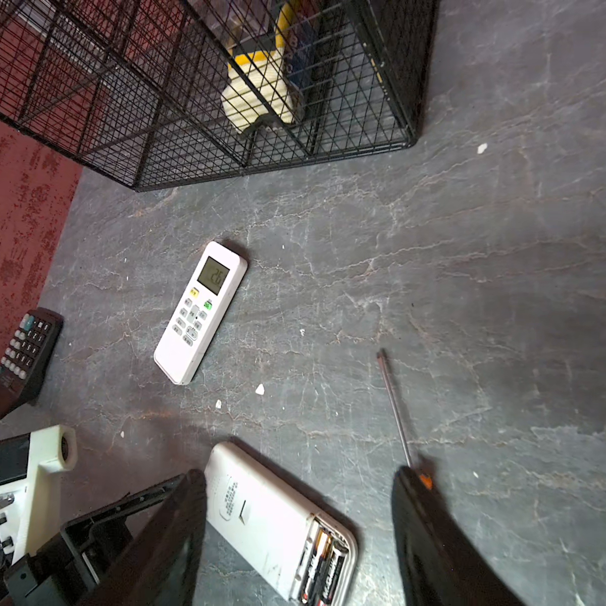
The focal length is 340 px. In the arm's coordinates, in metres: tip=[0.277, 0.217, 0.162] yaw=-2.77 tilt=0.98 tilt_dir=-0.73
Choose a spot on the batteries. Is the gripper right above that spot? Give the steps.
Batteries: pixel (321, 563)
Spot straight below the gripper: (425, 457)
Gap right in the picture ~ -0.070 m
Gap up in the picture ~ -0.059 m
Picture right, in the arm's axes = (cos(yaw), sin(yaw)) = (cos(-2.77), sin(-2.77)) = (-0.932, -0.363)
Picture up, in the arm's axes = (-sin(yaw), cos(yaw)) = (0.363, -0.932)
Move = gap right * picture right + gap up * picture up = -0.070 * (-0.932, -0.363) + (-0.059) * (0.363, -0.932) = (0.044, 0.080) m
Goal = tip + move = (0.277, 0.217) + (0.044, 0.080) = (0.321, 0.297) m
Distance to move = sqrt(0.044**2 + 0.080**2) = 0.091 m
Lined up (within 0.02 m)? 0.091 >= 0.02, so no
